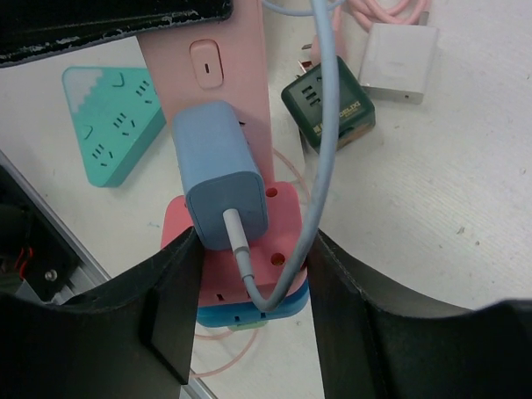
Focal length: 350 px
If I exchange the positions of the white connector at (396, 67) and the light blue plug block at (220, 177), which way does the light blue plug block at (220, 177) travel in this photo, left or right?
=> right
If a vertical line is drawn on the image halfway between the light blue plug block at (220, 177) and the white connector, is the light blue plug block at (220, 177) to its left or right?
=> left
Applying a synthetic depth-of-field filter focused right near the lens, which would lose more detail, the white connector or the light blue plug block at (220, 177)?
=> the white connector
